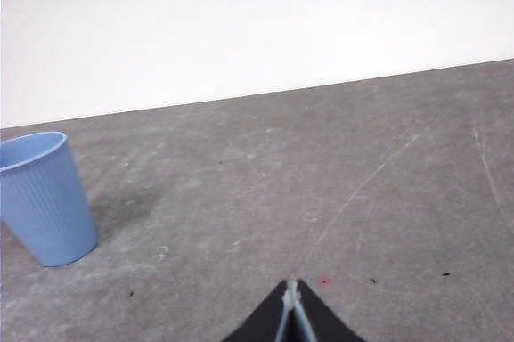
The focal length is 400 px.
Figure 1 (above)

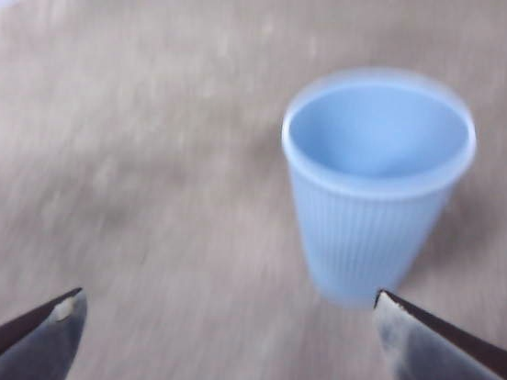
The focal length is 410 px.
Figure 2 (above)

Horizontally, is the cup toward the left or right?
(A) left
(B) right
B
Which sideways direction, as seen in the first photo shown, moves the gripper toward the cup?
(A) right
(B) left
B
